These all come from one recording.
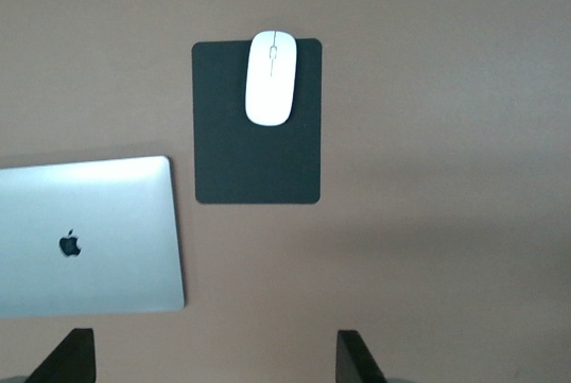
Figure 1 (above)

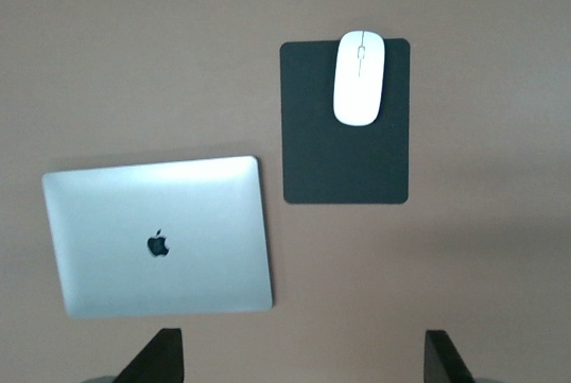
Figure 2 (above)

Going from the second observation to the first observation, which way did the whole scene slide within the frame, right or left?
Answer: Left.
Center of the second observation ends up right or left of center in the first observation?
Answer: Left.
